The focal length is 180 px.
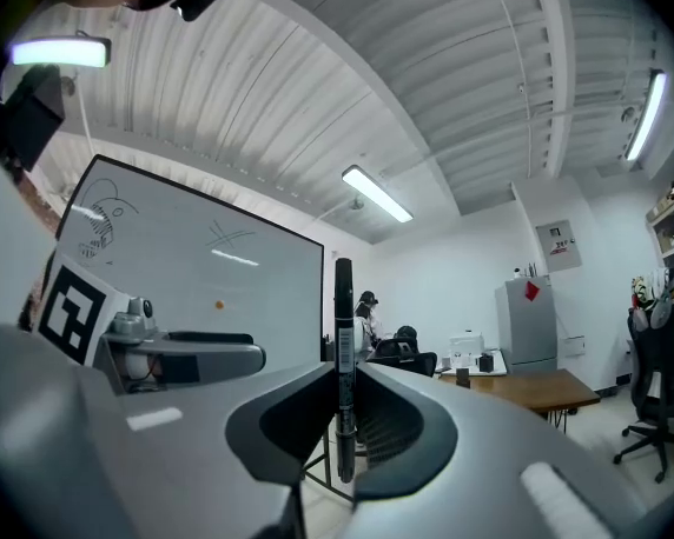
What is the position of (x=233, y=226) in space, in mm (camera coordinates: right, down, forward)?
(-414, -175, 658)

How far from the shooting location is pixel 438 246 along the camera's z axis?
2.448 m

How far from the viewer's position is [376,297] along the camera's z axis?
3110mm

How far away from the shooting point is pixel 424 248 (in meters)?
2.612

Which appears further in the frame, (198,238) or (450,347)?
(450,347)

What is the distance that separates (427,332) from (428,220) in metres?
1.765

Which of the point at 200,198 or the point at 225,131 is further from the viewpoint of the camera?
the point at 225,131

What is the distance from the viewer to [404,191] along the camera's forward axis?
217.5 cm

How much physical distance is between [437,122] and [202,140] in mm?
2242

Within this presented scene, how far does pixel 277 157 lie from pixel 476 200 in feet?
8.914

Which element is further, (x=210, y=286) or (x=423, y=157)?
(x=423, y=157)

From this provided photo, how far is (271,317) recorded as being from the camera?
0.724 meters

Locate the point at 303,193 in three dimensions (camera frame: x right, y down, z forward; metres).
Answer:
(-0.455, -1.023, 2.295)

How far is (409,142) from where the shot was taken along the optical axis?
147.2 centimetres

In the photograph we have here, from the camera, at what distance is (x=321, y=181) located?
81.70 inches

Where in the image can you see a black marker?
(344, 367)

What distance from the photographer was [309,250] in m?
0.982

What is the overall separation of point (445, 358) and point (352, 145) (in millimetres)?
2187
